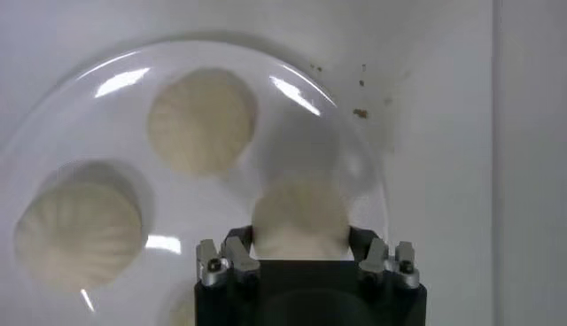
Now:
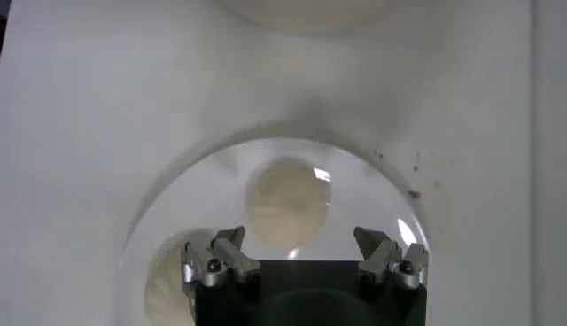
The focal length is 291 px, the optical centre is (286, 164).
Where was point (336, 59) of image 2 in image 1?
out of view
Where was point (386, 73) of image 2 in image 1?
out of view
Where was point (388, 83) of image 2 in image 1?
out of view
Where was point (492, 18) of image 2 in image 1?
out of view
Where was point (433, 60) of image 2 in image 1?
out of view
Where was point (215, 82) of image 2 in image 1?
out of view
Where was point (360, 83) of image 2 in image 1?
out of view
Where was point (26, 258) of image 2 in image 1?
out of view
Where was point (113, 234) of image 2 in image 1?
out of view
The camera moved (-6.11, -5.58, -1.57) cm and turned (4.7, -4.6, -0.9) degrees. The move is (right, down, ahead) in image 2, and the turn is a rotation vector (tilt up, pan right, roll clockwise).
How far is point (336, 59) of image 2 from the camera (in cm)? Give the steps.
Match in image 1: out of view, so can't triangulate
Depth by eye ≈ 30.5 cm
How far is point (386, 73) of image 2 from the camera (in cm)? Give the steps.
Match in image 1: out of view, so can't triangulate
Depth by eye ≈ 31.0 cm
